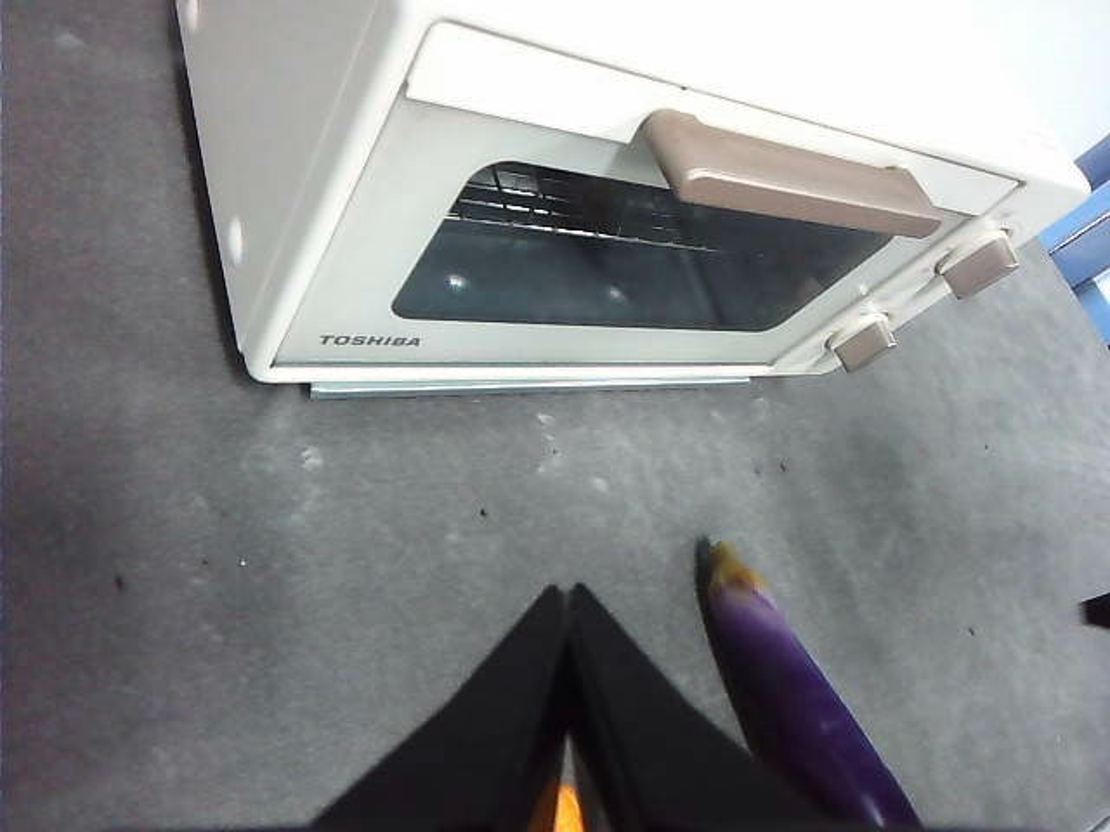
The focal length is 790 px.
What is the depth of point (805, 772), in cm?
35.0
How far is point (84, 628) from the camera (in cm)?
26.1
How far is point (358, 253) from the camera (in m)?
0.256
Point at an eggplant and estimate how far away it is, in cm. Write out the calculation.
Position in the image: (803, 732)
Edges: (743, 727), (823, 674)
Apparent size = sqrt((823 - 743)^2 + (727 - 674)^2) = 96 px
True size: about 4.5 cm
Distance = focal length * true size / apparent size = 790 * 4.5 / 96 = 37.0 cm
